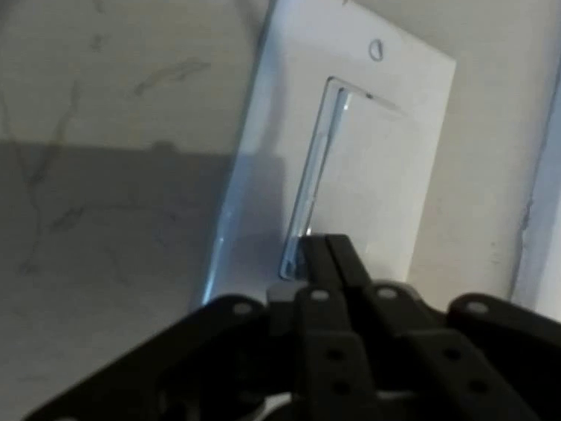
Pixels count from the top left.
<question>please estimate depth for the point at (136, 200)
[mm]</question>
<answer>150 millimetres</answer>
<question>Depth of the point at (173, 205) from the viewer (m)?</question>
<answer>0.157 metres</answer>
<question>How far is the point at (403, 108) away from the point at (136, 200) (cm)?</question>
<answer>10.3 centimetres</answer>
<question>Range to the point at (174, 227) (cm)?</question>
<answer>15.7 centimetres</answer>
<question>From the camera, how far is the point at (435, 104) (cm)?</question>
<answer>21.0 centimetres</answer>
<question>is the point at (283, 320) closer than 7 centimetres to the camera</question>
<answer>no</answer>
